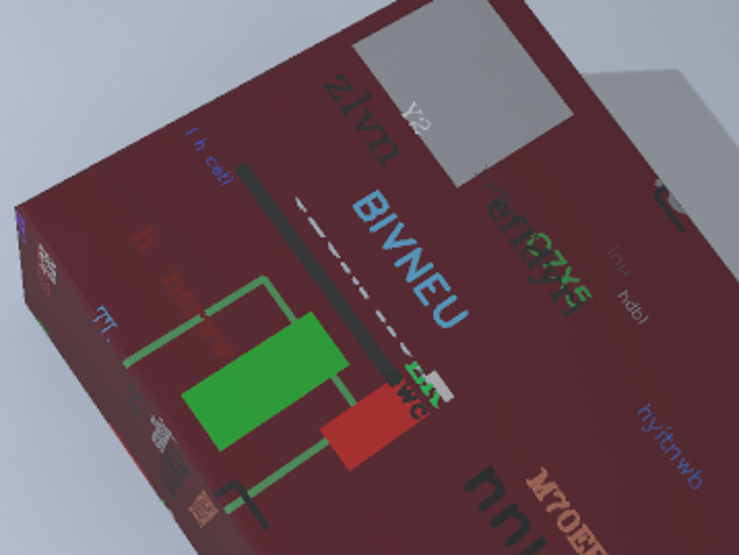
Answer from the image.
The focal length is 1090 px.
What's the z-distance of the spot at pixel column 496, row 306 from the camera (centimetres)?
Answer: Approximately 17.5 cm.
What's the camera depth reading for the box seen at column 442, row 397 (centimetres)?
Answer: Approximately 16.7 cm.
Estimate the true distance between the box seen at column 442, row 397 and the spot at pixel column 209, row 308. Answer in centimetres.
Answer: Approximately 3.8 cm.
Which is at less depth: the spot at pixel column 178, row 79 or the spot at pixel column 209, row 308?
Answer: The spot at pixel column 209, row 308.
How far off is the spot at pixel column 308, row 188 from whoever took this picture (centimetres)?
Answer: Approximately 17.3 cm.
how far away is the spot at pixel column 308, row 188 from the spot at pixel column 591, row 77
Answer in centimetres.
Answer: Approximately 10.4 cm.
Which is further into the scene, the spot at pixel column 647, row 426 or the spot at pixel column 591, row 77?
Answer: The spot at pixel column 591, row 77.
